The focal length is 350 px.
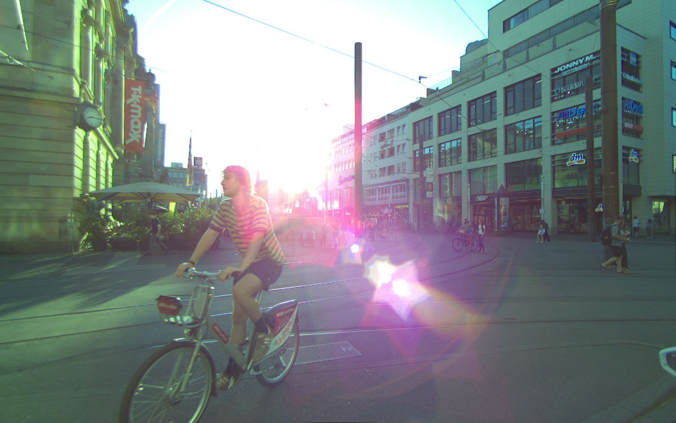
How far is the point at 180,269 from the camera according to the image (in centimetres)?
1038

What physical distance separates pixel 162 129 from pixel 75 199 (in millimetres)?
39982

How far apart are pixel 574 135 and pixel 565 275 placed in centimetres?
3228

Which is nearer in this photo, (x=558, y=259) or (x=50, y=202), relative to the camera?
(x=558, y=259)

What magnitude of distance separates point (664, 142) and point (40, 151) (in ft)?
156

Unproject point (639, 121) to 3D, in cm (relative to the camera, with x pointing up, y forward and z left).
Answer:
(862, 3353, -2887)

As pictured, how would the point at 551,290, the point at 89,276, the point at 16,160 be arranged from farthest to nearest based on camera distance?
the point at 16,160 → the point at 89,276 → the point at 551,290

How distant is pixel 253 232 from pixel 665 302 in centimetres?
748

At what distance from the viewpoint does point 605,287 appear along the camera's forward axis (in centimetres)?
746

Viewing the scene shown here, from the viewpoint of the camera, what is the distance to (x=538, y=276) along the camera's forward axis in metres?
8.79

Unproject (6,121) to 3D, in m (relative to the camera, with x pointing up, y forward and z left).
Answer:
(3.53, 13.69, 13.21)

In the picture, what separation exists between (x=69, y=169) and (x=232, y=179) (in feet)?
52.2

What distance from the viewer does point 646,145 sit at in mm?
33576

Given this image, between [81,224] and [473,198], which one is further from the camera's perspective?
[473,198]

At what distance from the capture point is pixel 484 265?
11.0 meters

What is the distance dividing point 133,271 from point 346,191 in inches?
2606

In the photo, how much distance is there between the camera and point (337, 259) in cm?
1281

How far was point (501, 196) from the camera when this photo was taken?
37.6 meters

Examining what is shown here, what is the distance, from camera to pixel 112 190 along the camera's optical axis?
18.8m

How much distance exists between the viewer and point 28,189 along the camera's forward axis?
1397 cm

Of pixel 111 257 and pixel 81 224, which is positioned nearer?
pixel 111 257

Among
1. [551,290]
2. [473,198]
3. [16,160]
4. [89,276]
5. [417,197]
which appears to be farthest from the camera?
[417,197]

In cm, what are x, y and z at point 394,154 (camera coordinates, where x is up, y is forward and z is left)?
(992, 6031, -945)
